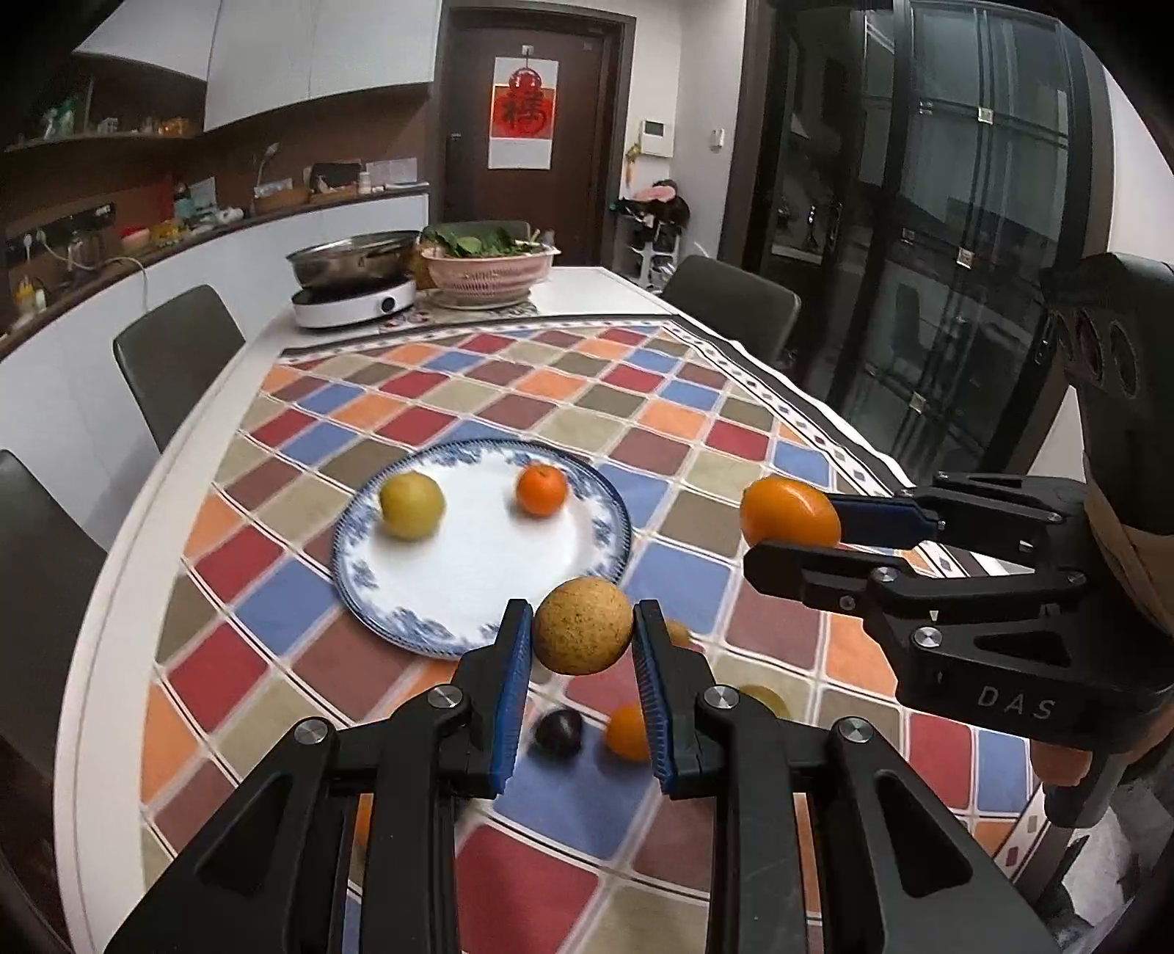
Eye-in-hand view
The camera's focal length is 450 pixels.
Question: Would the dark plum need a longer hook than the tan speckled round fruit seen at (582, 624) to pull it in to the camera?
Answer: yes

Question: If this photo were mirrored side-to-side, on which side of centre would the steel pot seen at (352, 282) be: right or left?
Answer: right

